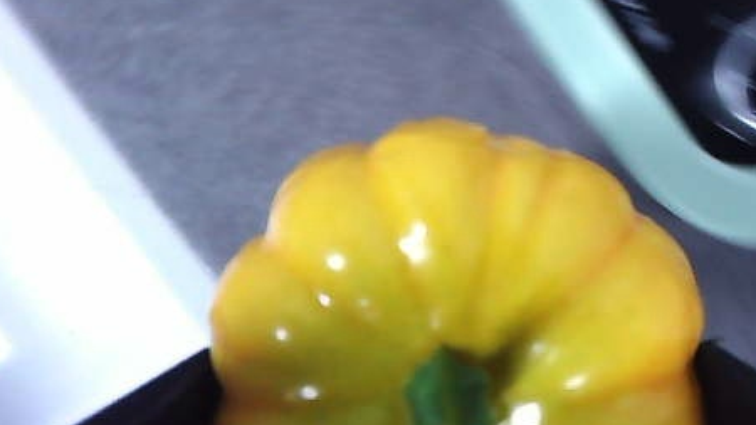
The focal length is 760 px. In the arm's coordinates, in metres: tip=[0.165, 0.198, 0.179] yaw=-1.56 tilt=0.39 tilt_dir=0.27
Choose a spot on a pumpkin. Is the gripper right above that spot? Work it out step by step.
Pumpkin: pixel (461, 351)
Where the gripper would land: (461, 370)
Gap right in the image ≈ 0.001 m
Gap up in the image ≈ 0.009 m
Image right, in the arm's axes = (cos(yaw), sin(yaw)) = (cos(-1.56), sin(-1.56)) = (0.011, -1.000)
Image up, in the arm's axes = (-sin(yaw), cos(yaw)) = (1.000, 0.011)
Move = gap right · image right + gap up · image up = 0.001 · (0.011, -1.000) + 0.009 · (1.000, 0.011) = (0.009, -0.001) m
Target = tip + move = (0.165, 0.198) + (0.009, -0.001) = (0.174, 0.197) m
Length of the move = √(0.009² + (-0.001)²) = 0.009 m
Lined up (within 0.02 m)? 0.009 < 0.02, so yes
